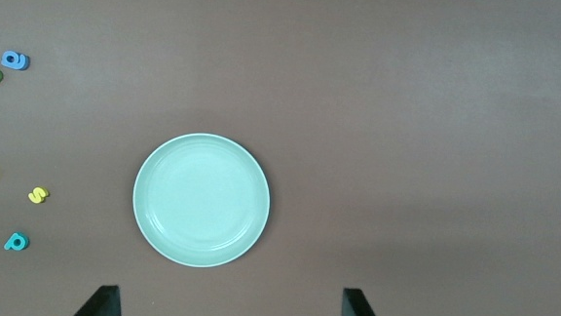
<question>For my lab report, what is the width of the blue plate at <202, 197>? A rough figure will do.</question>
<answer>My estimate is 0.20m.</answer>
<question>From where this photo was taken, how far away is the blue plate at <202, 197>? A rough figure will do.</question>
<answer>Depth: 0.57m.</answer>
